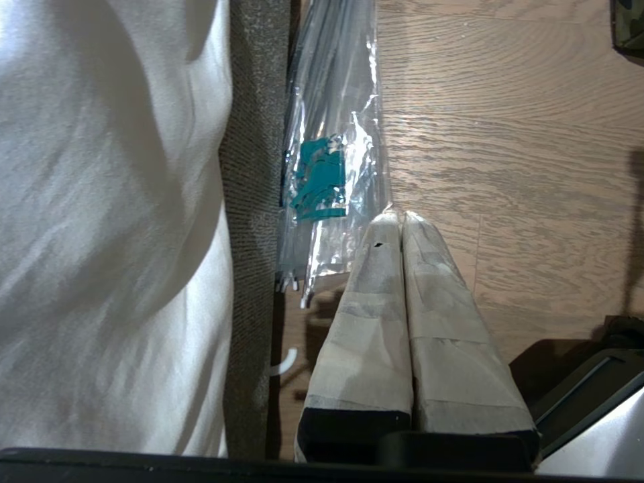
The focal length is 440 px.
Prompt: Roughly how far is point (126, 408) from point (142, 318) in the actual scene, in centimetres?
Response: ~4.3cm

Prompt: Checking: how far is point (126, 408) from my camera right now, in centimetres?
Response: Its depth is about 21.3cm.

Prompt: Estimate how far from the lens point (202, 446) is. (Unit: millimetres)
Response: 269mm from the camera.

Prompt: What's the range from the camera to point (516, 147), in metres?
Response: It's 0.578m away.

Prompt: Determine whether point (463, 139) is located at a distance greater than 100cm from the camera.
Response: no

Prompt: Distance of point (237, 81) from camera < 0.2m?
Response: no

